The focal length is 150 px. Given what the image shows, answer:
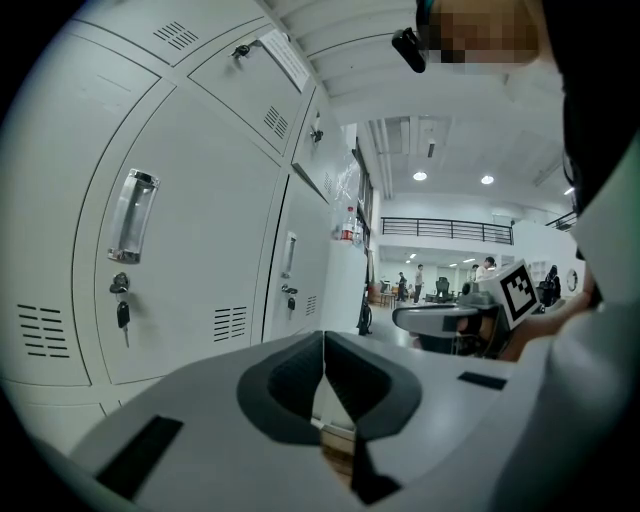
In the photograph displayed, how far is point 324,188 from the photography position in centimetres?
51.2

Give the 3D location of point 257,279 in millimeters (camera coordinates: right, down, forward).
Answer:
(-129, 47, 295)

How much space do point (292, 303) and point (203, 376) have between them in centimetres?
28.6

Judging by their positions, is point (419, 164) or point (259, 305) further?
point (419, 164)

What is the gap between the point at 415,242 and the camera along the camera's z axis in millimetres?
4722

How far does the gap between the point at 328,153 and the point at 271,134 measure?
301 millimetres

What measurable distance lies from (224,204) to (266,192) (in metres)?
0.101

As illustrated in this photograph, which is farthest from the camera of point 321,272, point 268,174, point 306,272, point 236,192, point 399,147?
point 399,147

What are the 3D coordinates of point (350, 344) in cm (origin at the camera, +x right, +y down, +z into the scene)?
(1.9, 5.5, 8.6)

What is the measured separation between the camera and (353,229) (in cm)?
79.4

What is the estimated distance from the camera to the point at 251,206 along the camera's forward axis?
0.873 ft

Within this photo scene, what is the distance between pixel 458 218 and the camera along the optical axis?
410.0 cm

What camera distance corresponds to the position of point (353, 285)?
2.484ft

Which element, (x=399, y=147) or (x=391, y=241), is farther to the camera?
(x=391, y=241)

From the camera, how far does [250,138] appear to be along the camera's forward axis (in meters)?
0.235

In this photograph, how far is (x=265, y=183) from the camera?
11.34 inches

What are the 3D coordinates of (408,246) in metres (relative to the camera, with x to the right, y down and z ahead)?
(3.049, -0.348, 4.787)

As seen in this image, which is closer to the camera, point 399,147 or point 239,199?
point 239,199

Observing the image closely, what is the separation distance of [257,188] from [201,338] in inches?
11.34

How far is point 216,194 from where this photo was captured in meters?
0.202

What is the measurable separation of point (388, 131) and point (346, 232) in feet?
14.112

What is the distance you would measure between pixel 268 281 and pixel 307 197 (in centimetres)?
26.3

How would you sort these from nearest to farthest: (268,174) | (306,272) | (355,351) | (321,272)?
(355,351) < (268,174) < (306,272) < (321,272)
